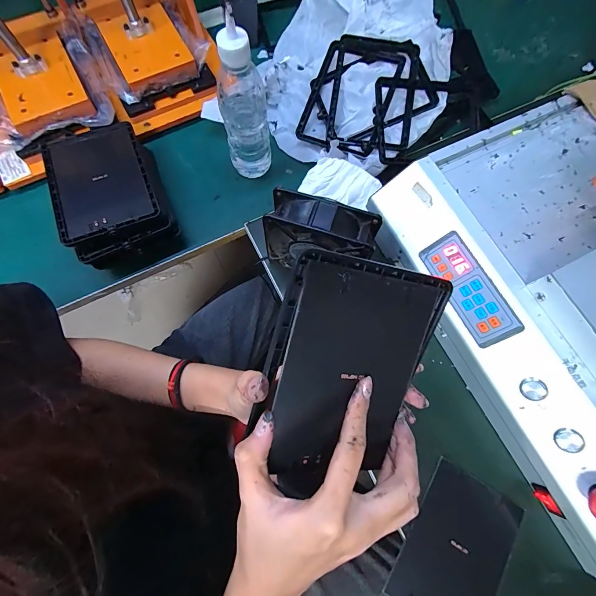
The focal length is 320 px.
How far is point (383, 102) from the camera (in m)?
0.441
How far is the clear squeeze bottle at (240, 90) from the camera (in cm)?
40.1
